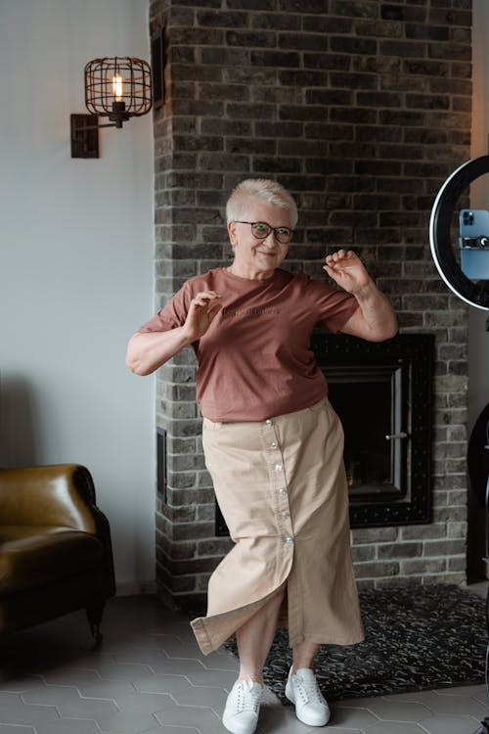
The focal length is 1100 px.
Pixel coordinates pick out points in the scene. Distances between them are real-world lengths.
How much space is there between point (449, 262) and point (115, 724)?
1760 millimetres

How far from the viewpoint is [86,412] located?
4789 millimetres

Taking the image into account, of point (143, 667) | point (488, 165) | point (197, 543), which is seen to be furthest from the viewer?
point (197, 543)

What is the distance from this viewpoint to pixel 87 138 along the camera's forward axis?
15.3ft

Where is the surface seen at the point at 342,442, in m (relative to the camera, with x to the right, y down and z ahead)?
(0.31, 0.24, 3.46)

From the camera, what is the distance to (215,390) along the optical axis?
3.35 meters

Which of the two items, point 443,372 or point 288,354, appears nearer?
point 288,354

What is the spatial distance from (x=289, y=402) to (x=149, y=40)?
6.99 feet

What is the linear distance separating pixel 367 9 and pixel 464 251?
7.03 feet

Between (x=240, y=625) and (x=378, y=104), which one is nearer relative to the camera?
(x=240, y=625)

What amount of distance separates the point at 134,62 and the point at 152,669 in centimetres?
237

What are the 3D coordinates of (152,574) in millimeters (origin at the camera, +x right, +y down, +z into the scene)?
(-416, 936, 4934)

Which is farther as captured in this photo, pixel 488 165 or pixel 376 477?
pixel 376 477

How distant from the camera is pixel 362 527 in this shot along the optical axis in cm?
489

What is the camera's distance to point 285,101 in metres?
4.64

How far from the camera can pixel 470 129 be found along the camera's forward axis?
497 cm

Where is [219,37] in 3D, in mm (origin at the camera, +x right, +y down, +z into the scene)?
(-103, -1359, 4523)

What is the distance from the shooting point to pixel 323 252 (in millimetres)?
4766

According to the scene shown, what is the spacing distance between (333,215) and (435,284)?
58 centimetres

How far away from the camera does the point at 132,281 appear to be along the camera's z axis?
189 inches

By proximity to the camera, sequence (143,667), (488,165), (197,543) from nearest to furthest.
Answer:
1. (488,165)
2. (143,667)
3. (197,543)

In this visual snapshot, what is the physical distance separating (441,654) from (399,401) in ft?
4.12

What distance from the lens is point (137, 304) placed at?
480 cm
